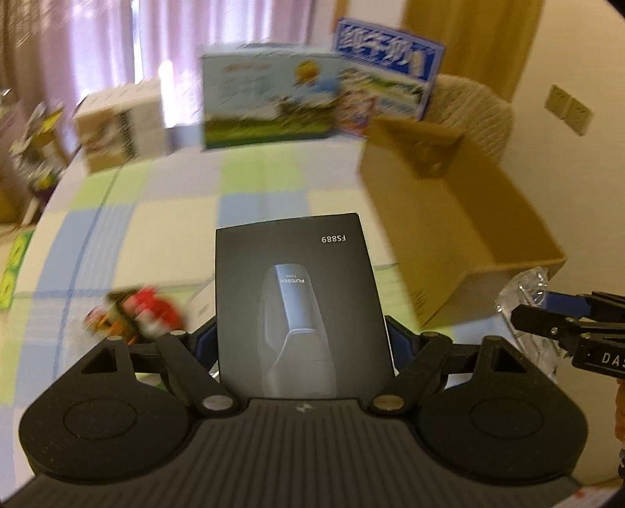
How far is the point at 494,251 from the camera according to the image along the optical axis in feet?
1.440

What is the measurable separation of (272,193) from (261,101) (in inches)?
7.52

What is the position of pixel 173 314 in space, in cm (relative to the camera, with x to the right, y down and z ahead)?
(-14.0, 7.1, 28.5)

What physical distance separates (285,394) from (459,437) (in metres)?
0.077

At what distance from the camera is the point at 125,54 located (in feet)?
3.143

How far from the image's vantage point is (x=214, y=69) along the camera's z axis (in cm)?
41.9

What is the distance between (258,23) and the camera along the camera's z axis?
105.2cm

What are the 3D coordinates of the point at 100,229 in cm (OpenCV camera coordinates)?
(-32.0, -2.9, 37.8)

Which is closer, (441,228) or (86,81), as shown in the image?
(441,228)

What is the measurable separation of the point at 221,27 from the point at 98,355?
58.50 inches

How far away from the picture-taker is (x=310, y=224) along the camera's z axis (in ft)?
0.478

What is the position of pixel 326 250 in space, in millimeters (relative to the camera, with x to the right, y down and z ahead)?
(11, 1, 139)

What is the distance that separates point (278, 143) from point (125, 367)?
22.83 inches

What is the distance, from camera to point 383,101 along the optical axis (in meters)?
0.564

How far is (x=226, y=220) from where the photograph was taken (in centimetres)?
42.5

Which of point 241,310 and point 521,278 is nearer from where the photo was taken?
point 241,310

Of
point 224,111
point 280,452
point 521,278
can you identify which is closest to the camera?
point 280,452

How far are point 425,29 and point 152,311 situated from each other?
2.610 feet

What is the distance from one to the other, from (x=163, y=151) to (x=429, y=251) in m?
0.502

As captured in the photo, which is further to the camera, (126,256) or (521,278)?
(126,256)

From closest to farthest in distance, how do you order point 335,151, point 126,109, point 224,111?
point 126,109
point 224,111
point 335,151

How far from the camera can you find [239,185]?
482mm

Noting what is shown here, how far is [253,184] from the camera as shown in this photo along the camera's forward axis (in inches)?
19.26
